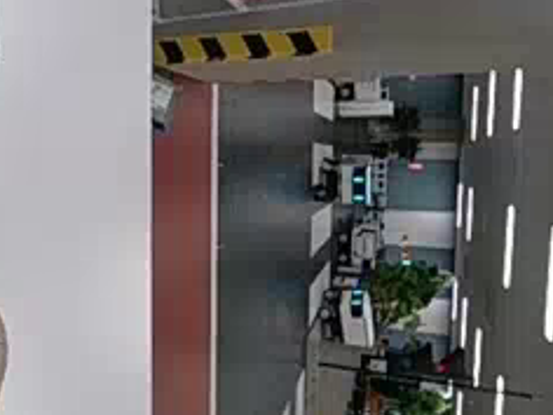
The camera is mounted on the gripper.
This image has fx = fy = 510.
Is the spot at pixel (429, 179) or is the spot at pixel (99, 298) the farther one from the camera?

spot at pixel (429, 179)

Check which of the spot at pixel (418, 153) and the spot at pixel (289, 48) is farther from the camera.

spot at pixel (418, 153)

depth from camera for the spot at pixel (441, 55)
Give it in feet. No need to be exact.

7

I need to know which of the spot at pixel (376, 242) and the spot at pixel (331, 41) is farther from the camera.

spot at pixel (376, 242)

